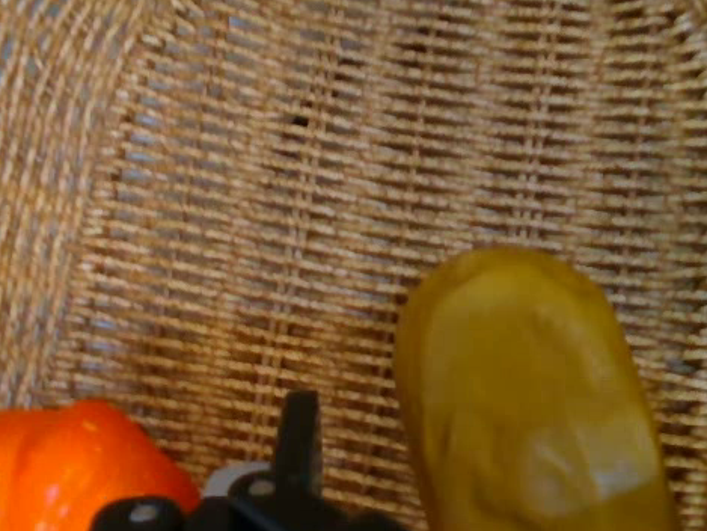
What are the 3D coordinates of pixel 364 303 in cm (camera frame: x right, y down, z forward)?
(0.3, 1.0, 24.5)

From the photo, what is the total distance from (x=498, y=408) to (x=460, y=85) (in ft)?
0.328

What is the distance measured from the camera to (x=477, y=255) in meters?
0.212

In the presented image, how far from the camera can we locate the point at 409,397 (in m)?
0.205

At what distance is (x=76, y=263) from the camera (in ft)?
0.840

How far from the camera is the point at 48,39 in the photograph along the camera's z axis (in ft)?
0.831

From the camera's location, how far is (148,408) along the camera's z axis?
0.245 m

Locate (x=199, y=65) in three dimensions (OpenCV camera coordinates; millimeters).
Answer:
(-45, -58, 266)

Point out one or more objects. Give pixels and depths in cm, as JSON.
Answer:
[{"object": "small orange pumpkin", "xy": [9, 501], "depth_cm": 19.7}]

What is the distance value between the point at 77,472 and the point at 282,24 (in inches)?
5.44

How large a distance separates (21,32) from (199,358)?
101 millimetres

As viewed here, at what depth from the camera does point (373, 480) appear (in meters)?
0.235

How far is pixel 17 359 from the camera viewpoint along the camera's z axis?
0.249m

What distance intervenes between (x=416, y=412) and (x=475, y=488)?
0.021 metres

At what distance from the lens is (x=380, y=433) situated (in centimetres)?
23.9
